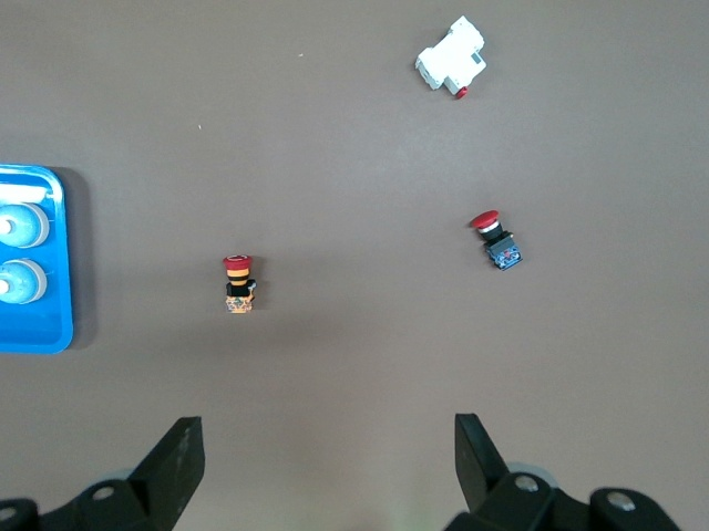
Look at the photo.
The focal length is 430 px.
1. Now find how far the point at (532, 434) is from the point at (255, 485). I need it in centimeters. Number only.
43.8
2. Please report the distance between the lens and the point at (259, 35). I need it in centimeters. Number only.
56.0
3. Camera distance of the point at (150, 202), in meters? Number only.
0.599
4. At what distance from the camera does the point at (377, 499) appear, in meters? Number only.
0.673
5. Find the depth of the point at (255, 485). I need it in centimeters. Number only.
67.1
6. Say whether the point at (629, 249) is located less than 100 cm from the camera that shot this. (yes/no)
Yes
